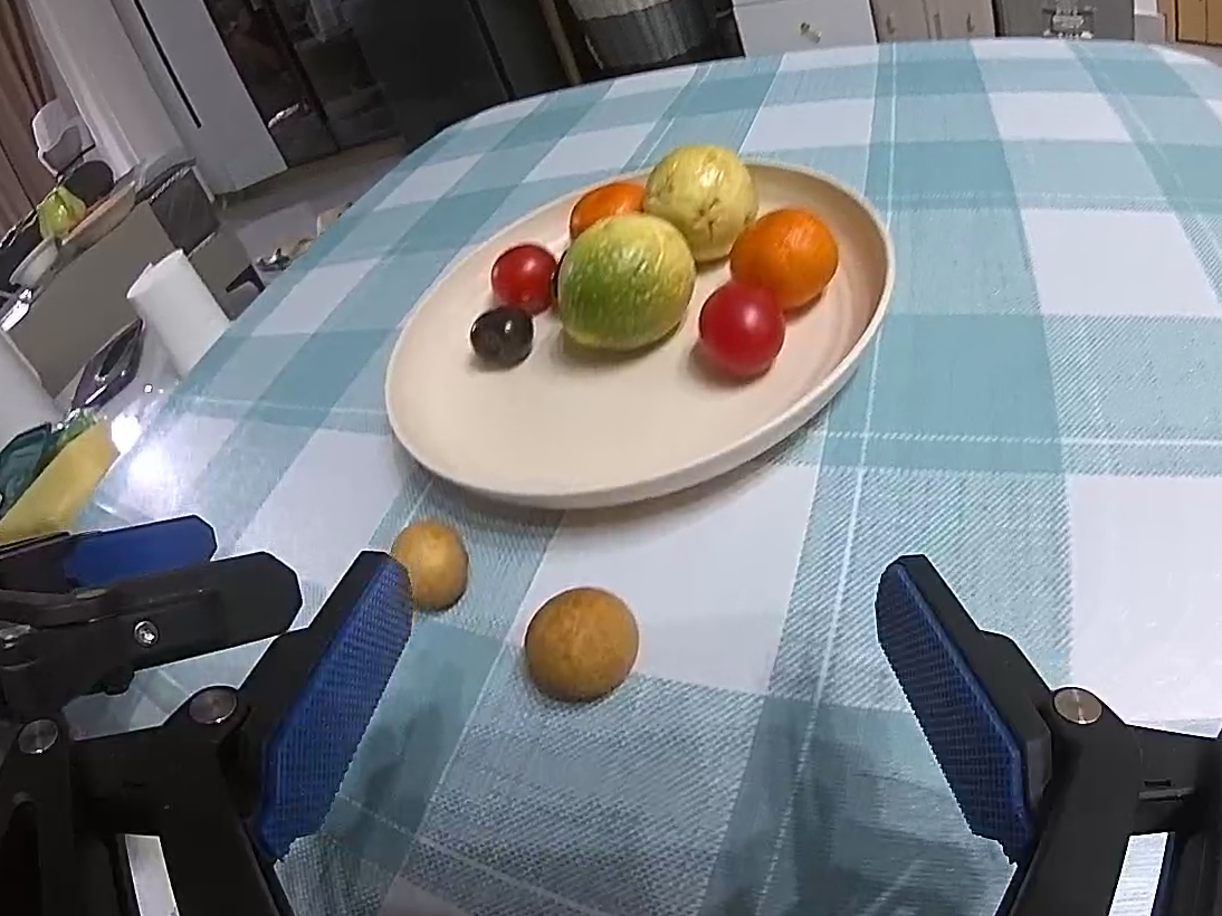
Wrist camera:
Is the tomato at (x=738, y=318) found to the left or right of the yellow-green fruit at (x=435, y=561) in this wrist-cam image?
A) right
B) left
A

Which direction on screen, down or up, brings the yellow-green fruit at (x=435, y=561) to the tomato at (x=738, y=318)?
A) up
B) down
A

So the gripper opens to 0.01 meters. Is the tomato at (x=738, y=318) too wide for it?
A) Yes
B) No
A

